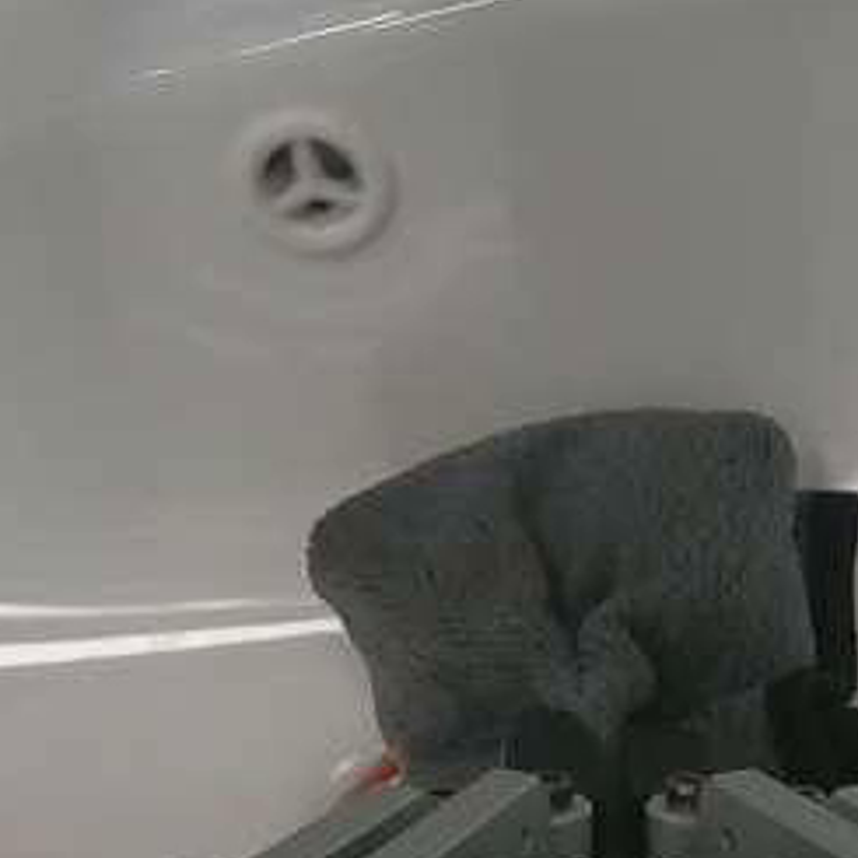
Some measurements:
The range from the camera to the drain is 0.238m.
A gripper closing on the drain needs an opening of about 0.026m.
